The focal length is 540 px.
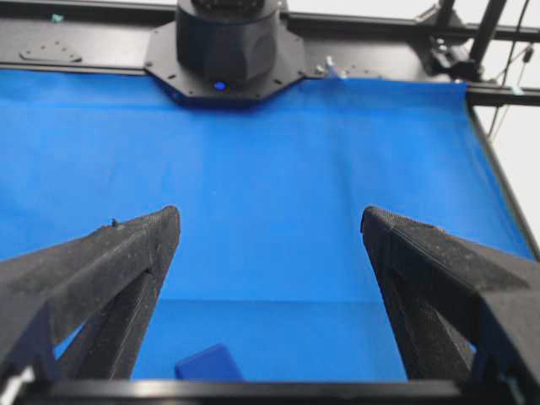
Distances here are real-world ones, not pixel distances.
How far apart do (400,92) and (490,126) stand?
0.114 m

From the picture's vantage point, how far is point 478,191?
22.02 inches

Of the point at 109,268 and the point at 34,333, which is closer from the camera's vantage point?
the point at 34,333

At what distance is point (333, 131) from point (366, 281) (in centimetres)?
20.2

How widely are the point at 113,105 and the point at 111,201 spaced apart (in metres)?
0.149

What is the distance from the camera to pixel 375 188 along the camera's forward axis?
55.2 centimetres

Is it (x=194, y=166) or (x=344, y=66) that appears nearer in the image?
(x=194, y=166)

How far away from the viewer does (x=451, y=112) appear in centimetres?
65.0

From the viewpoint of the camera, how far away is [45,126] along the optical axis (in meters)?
0.583

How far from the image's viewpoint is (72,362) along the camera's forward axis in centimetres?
12.5

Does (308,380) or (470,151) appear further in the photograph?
(470,151)

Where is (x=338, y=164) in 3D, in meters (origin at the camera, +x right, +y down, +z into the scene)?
(0.083, -0.037, 0.572)

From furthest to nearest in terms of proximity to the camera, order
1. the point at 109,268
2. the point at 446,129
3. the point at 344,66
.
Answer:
the point at 344,66 > the point at 446,129 > the point at 109,268

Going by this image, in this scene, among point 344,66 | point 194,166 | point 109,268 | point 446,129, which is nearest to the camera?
point 109,268

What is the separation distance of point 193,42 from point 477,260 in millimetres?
547

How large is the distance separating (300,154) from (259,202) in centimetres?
8.5

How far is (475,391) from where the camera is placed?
0.086 m

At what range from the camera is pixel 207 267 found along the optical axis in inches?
18.58

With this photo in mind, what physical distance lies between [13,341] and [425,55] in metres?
0.739

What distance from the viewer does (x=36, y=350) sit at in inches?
3.55

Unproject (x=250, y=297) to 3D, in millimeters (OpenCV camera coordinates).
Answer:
(-9, 83, 455)

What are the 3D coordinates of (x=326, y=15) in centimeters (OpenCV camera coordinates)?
(9.4, -26.2, 76.5)

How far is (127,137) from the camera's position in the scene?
0.577m
